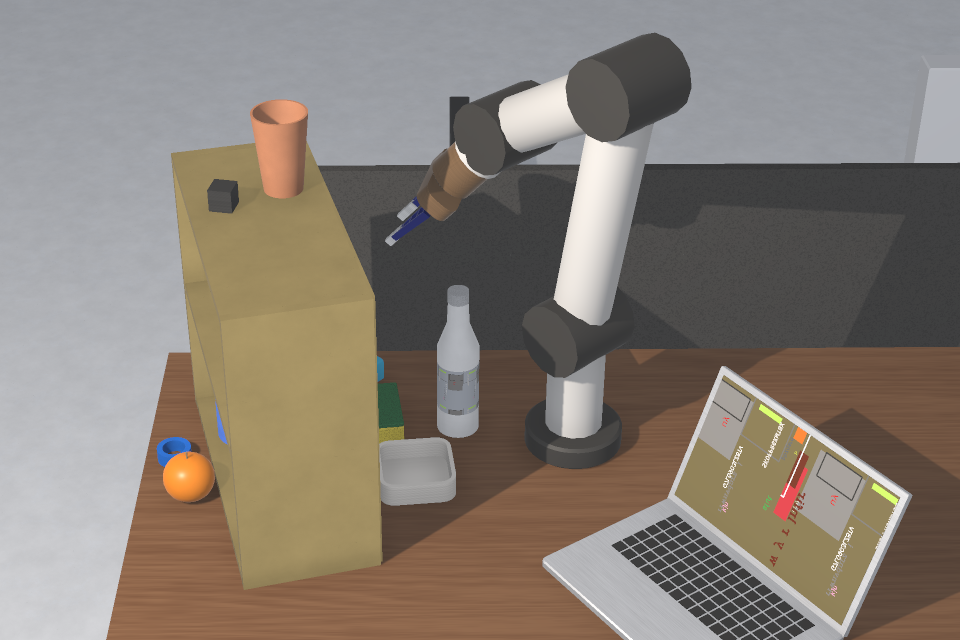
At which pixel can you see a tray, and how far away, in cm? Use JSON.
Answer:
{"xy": [416, 471], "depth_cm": 242.1}

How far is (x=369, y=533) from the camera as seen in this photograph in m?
2.227

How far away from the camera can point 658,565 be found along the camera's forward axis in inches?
88.44

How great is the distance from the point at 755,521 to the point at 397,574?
1.538 feet

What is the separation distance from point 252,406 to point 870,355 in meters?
1.066

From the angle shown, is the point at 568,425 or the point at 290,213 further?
the point at 568,425

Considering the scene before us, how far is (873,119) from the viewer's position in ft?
15.911

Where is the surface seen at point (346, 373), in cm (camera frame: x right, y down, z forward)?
(-16.0, 6.4, 208.3)

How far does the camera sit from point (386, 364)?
2.645m

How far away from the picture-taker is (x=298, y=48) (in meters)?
5.210

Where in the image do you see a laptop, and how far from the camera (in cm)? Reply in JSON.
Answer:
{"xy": [743, 534], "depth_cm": 226.4}

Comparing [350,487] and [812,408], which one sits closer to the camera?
[350,487]

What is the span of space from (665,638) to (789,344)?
103.2 centimetres

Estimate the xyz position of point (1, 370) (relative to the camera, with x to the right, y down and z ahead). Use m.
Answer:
(-1.044, 0.110, 3.788)

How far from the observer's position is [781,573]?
2216 millimetres

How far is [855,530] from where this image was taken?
2.133m

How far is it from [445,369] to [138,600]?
533 millimetres

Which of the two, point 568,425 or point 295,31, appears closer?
point 568,425

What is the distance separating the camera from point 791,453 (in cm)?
221.0
